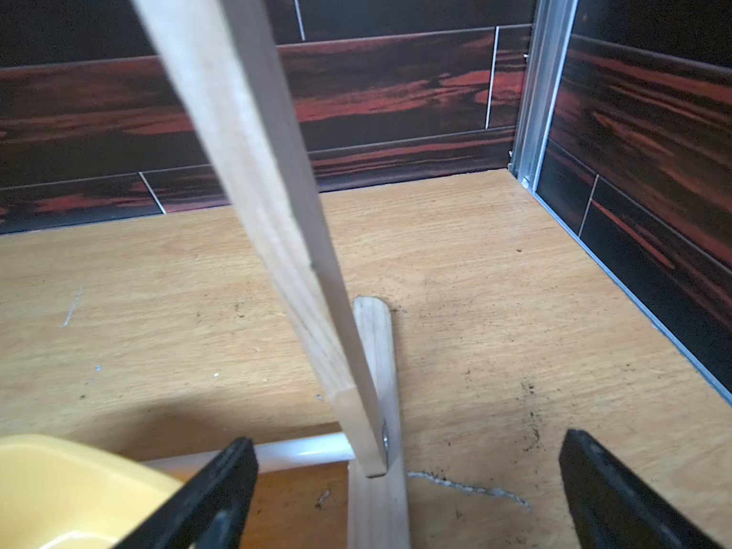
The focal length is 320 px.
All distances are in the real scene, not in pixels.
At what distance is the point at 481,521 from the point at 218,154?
0.601 feet

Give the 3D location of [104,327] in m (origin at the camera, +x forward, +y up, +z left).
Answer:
(0.298, -0.041, 0.217)

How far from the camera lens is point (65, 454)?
14.9 cm

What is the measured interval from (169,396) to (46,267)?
25.5cm

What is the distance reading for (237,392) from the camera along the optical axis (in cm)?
23.1

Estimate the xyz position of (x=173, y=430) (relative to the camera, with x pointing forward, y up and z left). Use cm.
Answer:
(21.8, -9.1, 11.8)

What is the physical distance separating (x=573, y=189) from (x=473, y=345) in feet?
0.859

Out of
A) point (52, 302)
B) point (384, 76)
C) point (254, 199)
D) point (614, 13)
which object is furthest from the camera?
point (384, 76)

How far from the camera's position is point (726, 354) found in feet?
0.698

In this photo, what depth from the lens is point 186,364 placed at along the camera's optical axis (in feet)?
0.838

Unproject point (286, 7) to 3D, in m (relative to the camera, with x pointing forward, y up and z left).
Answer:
(0.337, 0.256, 0.080)

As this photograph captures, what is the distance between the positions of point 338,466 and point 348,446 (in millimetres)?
18

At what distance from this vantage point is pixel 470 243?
0.316 m

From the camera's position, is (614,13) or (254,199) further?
(614,13)

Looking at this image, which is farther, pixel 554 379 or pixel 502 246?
pixel 502 246

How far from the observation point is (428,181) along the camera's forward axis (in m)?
0.417

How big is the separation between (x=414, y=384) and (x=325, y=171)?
32.1cm

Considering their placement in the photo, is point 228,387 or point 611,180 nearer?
point 228,387

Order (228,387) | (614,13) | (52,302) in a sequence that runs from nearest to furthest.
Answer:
(228,387) → (614,13) → (52,302)

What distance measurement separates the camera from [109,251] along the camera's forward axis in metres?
0.387

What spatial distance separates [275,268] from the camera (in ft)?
0.271

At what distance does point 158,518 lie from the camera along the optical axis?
7.2 centimetres

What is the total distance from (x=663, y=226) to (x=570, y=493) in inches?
11.18
